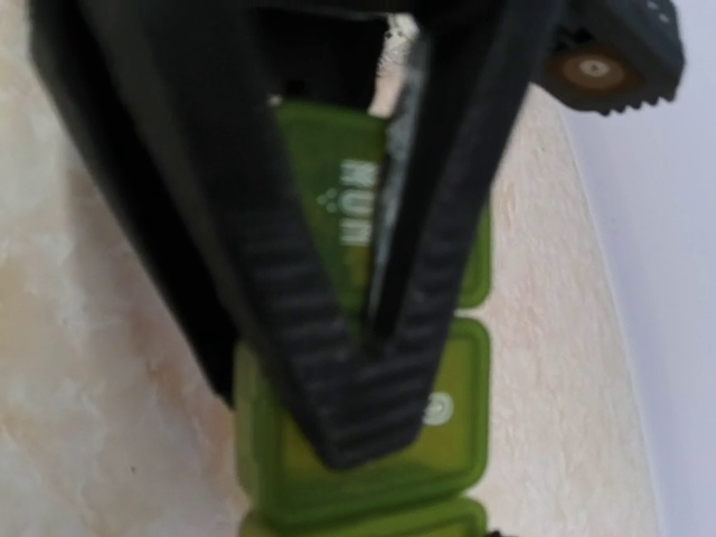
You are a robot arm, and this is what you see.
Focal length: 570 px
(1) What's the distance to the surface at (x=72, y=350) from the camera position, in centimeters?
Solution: 17.2
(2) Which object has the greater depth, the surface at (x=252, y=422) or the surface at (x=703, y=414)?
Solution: surface at (x=703, y=414)
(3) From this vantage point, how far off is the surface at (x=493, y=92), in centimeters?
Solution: 7.0
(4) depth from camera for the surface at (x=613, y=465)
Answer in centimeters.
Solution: 48.2
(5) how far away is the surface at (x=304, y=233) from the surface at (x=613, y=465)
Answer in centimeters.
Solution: 52.1
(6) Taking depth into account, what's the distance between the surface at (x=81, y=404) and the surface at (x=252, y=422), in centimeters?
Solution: 12.2
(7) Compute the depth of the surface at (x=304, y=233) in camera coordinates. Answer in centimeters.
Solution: 6.0
